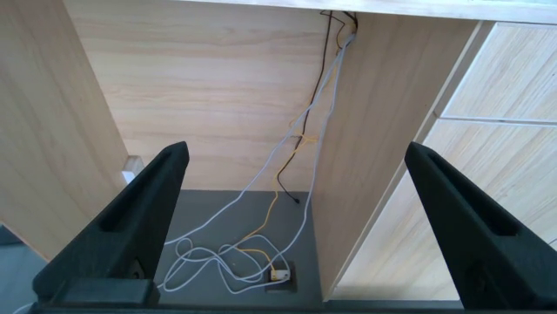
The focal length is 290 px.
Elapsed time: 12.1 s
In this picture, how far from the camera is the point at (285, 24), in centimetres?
~76.0 cm
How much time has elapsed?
12.1 s
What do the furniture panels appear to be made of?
They appear to be made of light wood or wood-look board.
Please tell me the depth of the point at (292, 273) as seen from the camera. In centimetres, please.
~104.1 cm
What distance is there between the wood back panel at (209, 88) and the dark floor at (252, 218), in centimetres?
~52.4 cm
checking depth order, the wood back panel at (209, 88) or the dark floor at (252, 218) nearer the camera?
the wood back panel
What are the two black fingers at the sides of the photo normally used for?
Gripping and holding objects
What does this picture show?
Between two black gripper fingers, white, yellow and black cables hang down inside a pale wood-look desk and tangle on a dark grey surface.
